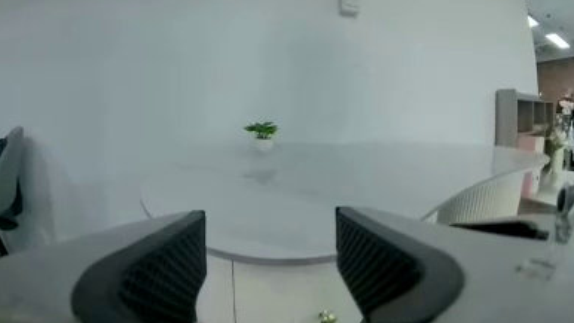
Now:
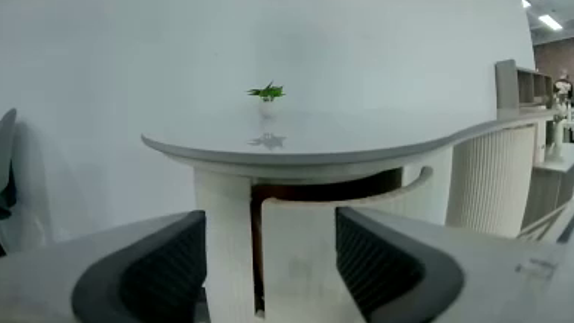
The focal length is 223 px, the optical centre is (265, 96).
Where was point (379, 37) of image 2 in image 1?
[380, 68]
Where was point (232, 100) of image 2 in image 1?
[228, 132]
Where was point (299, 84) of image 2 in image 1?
[298, 112]
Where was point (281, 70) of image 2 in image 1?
[281, 99]
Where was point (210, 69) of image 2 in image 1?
[209, 97]
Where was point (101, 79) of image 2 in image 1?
[105, 102]
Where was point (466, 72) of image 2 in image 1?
[466, 100]
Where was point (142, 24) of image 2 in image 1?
[144, 50]
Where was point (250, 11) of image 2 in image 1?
[251, 40]
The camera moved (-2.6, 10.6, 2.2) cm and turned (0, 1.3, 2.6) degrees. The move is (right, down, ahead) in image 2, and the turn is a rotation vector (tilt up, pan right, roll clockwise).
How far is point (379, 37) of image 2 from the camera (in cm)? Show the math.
In image 1: (380, 68)
Lens distortion: too large to triangulate
Depth by eye ~ 86.2 cm
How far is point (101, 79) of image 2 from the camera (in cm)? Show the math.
In image 1: (105, 102)
Lens distortion: too large to triangulate
Depth by eye ~ 67.2 cm
